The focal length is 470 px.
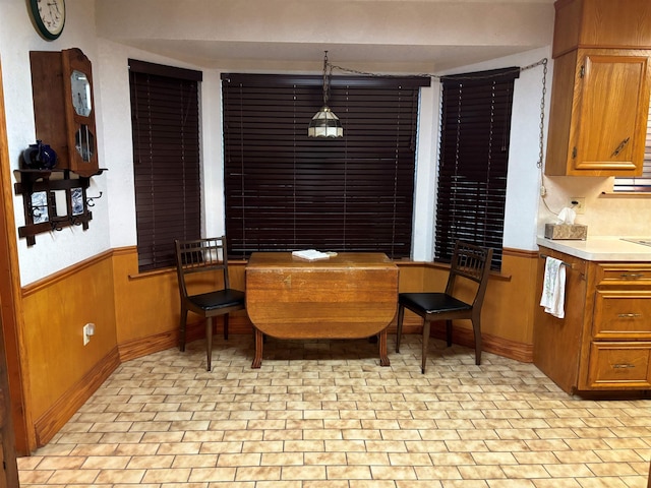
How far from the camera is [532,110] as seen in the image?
10.7 ft

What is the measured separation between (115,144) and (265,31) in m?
1.26

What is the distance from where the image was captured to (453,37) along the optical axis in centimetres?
312

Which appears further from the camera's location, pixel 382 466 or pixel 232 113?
pixel 232 113

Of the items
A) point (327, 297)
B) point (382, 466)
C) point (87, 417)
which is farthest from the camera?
point (327, 297)

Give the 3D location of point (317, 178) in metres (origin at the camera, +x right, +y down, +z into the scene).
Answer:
(-0.06, -0.54, 3.88)

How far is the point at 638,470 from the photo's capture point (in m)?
2.23

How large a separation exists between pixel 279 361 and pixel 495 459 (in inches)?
64.2

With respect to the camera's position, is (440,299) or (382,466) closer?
(382,466)

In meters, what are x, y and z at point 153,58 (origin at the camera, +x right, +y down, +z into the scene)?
(-1.22, -1.32, 3.34)

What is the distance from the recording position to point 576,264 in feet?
9.29

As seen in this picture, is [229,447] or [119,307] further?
[119,307]

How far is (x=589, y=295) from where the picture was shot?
2738 mm

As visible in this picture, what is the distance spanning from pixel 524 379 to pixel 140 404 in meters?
2.45

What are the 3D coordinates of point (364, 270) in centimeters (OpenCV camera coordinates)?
(27, 18, 321)

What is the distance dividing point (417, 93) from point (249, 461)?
2.96m

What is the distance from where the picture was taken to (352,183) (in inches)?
153

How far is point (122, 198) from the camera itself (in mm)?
3258

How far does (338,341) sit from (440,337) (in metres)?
0.86

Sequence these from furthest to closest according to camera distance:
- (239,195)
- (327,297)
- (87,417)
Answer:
(239,195) → (327,297) → (87,417)

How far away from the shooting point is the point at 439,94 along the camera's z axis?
12.4ft

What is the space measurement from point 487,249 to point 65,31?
2919mm

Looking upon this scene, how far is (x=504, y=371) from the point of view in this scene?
129 inches
